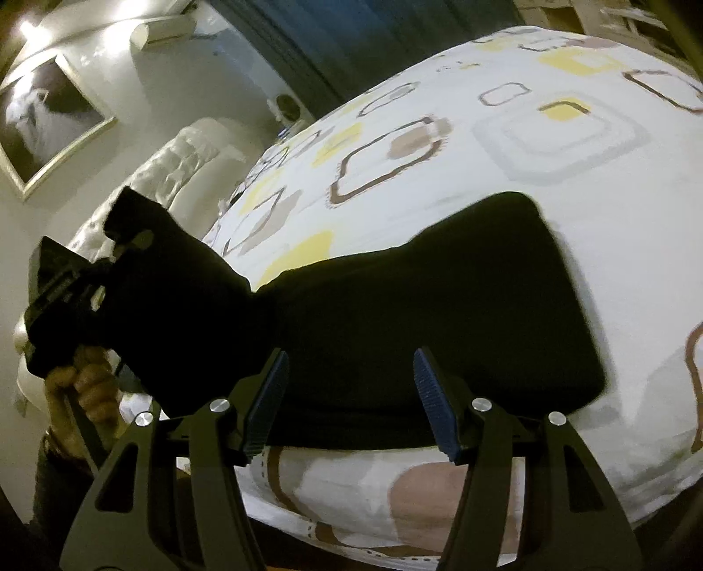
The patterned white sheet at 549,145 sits 9.4 inches from the camera.
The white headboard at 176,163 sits 47.1 inches from the camera.
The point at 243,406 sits 3.1 inches from the camera.
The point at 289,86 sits 95.8 inches from the camera.
